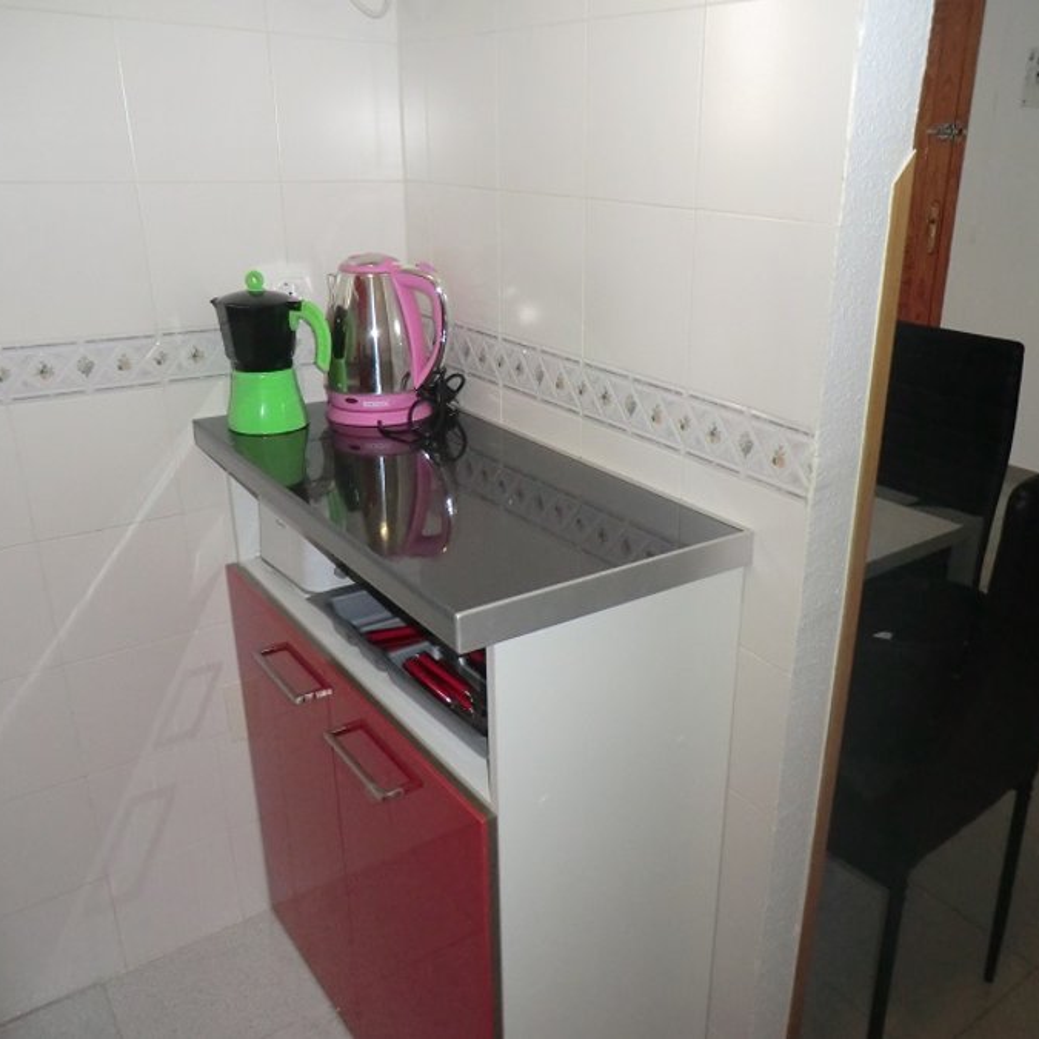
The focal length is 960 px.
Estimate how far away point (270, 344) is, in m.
1.35
